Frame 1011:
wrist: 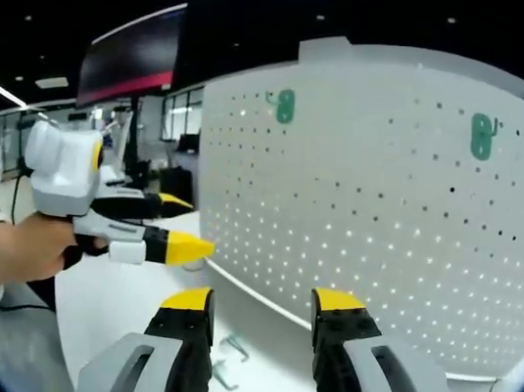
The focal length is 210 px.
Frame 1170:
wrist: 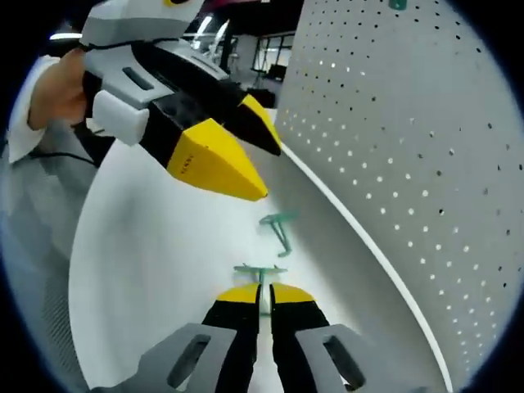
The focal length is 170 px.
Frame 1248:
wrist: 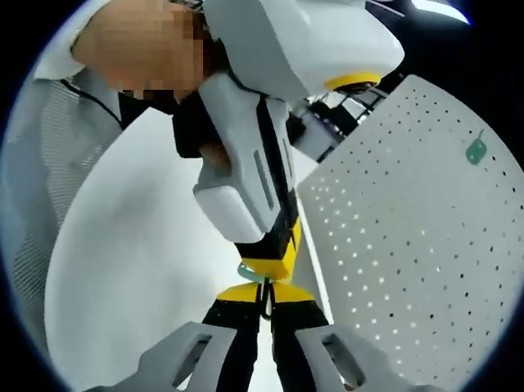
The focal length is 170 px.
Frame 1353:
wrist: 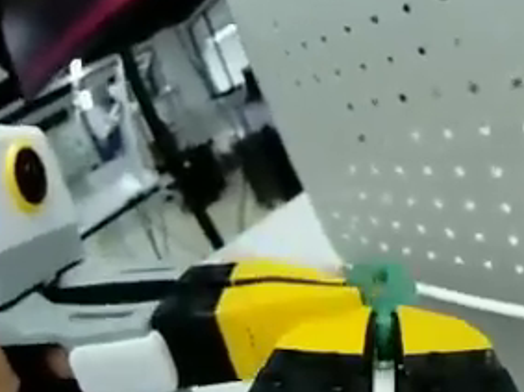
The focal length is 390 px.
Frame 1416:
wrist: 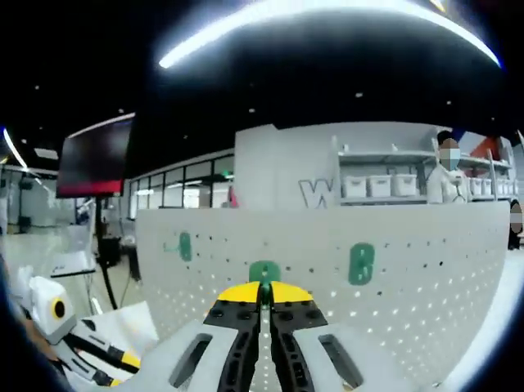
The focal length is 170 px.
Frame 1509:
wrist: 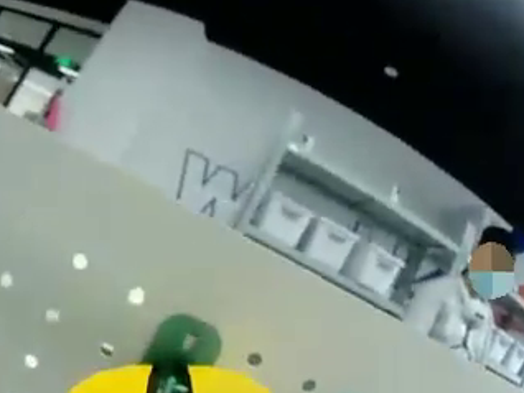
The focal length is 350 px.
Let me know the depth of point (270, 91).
276.0 centimeters
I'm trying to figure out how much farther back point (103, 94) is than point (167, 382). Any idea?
237.5 centimeters
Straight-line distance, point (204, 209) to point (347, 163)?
117.8 centimeters
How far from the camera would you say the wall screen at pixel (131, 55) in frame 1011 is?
51.7 centimeters
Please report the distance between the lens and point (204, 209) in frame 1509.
259.2 centimeters
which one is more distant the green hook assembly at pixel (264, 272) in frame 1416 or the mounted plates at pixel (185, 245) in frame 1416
The mounted plates
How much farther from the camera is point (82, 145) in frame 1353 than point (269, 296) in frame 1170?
438.4 centimeters
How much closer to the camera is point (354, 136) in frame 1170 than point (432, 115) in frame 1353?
2.9 centimeters
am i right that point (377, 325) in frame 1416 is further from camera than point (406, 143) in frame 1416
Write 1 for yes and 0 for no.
0
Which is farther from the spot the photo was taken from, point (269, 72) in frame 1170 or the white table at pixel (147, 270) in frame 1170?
Point (269, 72) in frame 1170
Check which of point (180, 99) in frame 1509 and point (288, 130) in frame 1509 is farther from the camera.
Point (180, 99) in frame 1509
